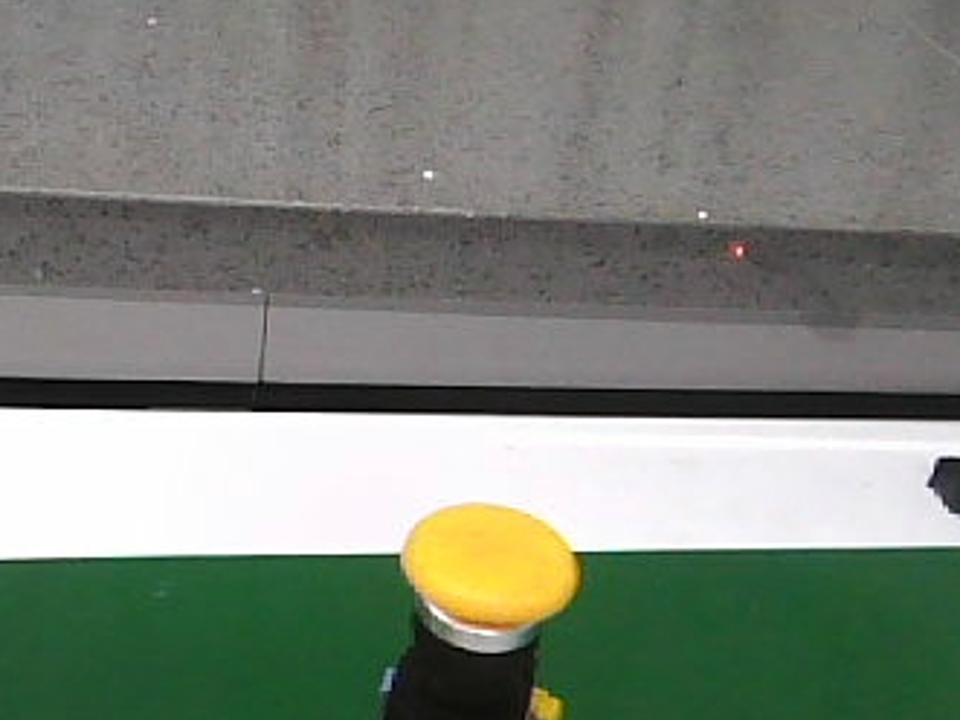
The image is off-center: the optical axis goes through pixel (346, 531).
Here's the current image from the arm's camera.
[request] Identify the yellow button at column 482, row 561 and give its position relative to the camera as x, y, z in cm, using the axes x right, y down, z forward.
[reply] (2.9, 0.7, 31.1)
